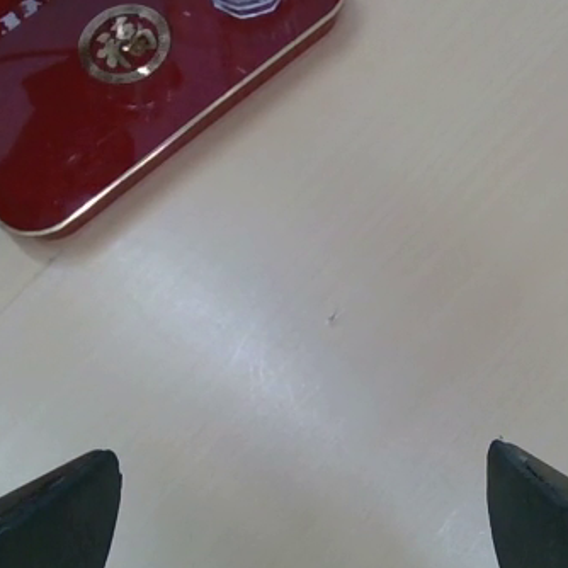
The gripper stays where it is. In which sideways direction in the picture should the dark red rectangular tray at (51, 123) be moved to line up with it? right
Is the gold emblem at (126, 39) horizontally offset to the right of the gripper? no
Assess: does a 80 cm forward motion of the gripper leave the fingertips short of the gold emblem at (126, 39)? no
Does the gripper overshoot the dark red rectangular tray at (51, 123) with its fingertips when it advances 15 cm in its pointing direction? no
